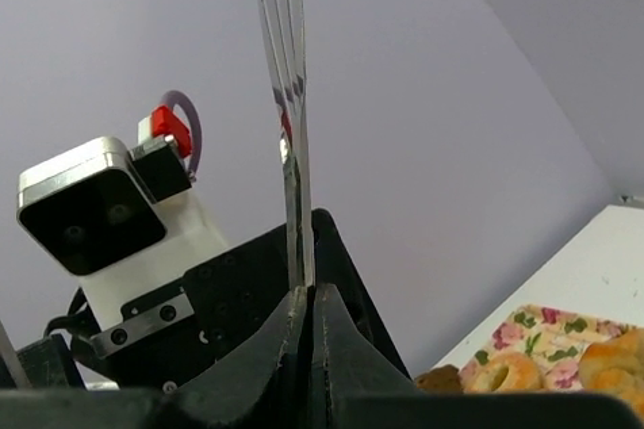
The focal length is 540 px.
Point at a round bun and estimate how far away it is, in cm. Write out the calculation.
Position in the image: (512, 371)
Edges: (476, 373), (539, 370)
Span in the image = sqrt((539 - 476)^2 + (373 - 370)^2) = 63 px
Real span ≈ 7.3 cm
Depth = focal length * real span / span in the image = 540 * 7.3 / 63 = 62.6 cm
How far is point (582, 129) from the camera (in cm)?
78.4
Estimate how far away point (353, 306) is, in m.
0.187
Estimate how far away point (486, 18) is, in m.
0.753
